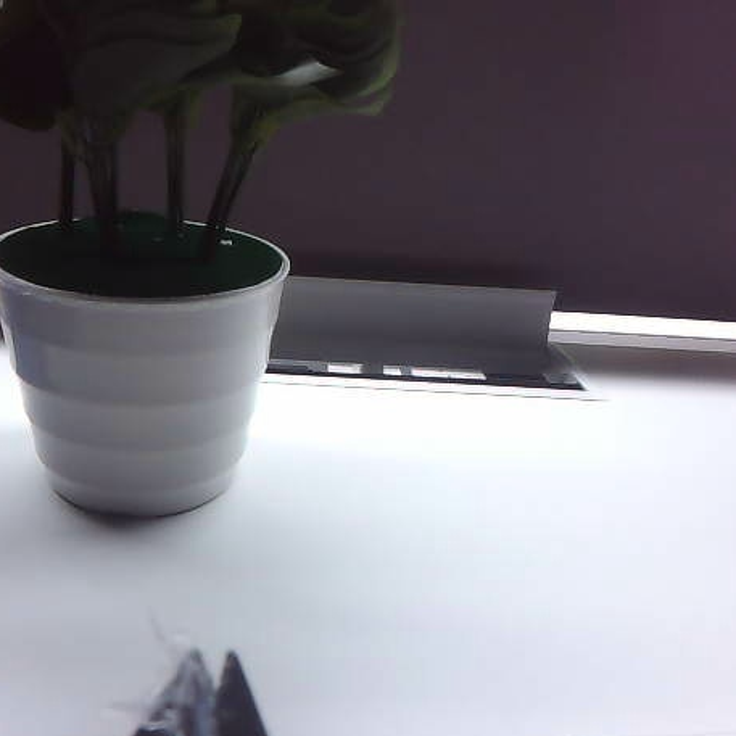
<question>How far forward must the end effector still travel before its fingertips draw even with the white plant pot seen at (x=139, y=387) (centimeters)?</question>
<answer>24.1</answer>
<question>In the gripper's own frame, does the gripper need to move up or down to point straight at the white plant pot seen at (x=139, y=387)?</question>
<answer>down</answer>
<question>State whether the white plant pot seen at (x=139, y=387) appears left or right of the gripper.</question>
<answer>left</answer>
